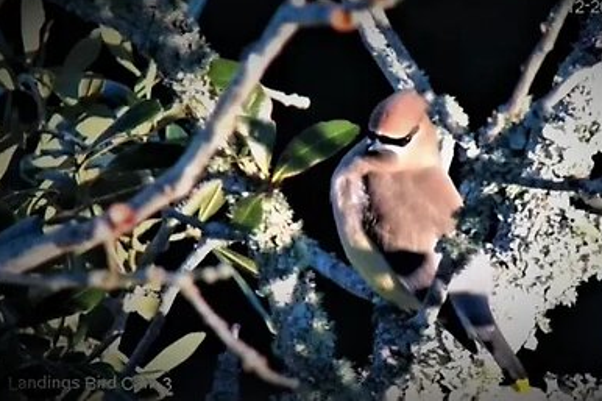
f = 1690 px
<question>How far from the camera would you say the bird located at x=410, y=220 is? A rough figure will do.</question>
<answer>approx. 823 millimetres</answer>
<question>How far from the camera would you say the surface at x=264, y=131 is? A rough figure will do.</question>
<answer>approx. 772 millimetres</answer>
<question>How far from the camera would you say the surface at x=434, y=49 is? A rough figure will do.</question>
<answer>approx. 824 millimetres</answer>
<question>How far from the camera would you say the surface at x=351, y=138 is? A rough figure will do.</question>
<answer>approx. 808 millimetres</answer>
